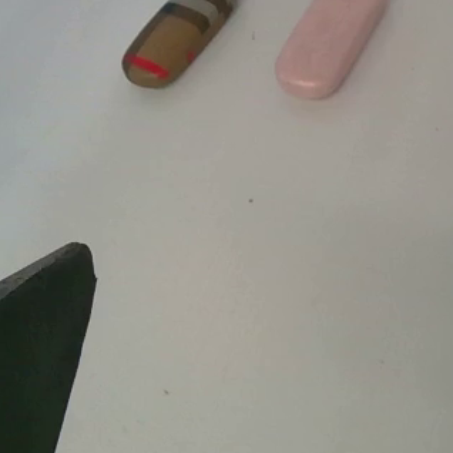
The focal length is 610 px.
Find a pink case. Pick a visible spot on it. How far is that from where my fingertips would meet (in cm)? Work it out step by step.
Where the fingertips would meet: at (277, 253), depth ≈ 14.9 cm
Pink case: at (344, 12), depth ≈ 56.5 cm
Forward = object depth - fingertip depth = 56.5 - 14.9 = 41.6 cm
Right of the fingertips ≈ 5.6 cm
Down from the fingertips ≈ -17.5 cm
Distance = √(forward² + right² + down²) = √(41.6² + 5.6² + (-17.5)²) = 45.5 cm
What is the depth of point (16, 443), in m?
0.10
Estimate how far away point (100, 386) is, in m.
0.45
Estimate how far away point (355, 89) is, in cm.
55.1
